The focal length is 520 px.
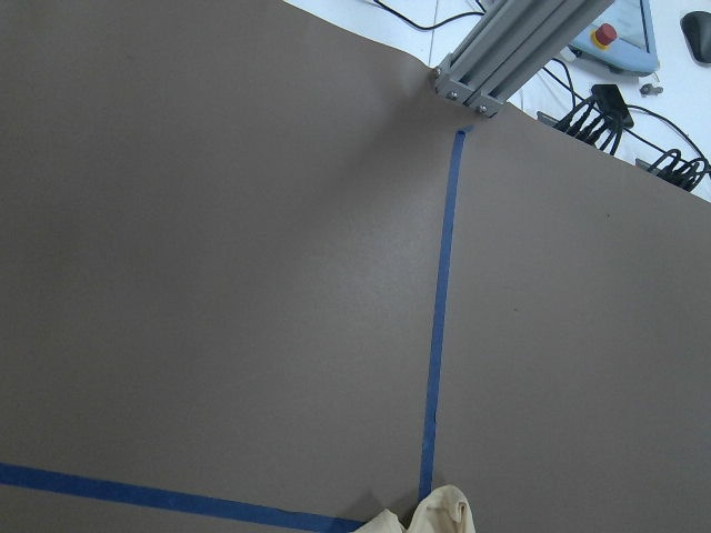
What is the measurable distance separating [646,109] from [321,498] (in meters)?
0.783

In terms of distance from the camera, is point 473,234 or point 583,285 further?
point 583,285

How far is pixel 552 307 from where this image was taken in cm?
46.4

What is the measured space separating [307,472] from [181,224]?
7.30 inches

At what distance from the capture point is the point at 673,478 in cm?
45.7

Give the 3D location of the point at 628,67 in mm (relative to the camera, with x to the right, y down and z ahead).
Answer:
(411, -306, 778)

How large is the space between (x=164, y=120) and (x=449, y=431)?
308 mm

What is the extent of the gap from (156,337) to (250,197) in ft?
0.397

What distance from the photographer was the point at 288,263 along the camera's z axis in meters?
0.376

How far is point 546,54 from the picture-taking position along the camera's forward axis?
0.425m

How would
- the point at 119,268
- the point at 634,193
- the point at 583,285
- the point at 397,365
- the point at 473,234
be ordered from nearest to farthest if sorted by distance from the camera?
the point at 119,268 → the point at 397,365 → the point at 473,234 → the point at 583,285 → the point at 634,193

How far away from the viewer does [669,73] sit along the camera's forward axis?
2.862ft

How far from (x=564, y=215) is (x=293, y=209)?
0.909ft

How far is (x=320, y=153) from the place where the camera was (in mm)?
417

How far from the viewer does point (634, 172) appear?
57.4 centimetres

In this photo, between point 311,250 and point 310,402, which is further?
point 311,250

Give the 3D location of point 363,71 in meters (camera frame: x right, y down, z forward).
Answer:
(0.007, -0.177, 0.463)

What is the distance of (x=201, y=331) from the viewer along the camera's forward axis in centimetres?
33.7

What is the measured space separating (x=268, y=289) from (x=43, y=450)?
161 millimetres

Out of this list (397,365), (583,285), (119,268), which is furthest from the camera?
(583,285)

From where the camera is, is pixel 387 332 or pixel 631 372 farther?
pixel 631 372

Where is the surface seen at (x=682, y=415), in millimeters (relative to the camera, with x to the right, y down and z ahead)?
(308, 138, 485)

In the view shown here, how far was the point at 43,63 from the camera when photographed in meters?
0.351
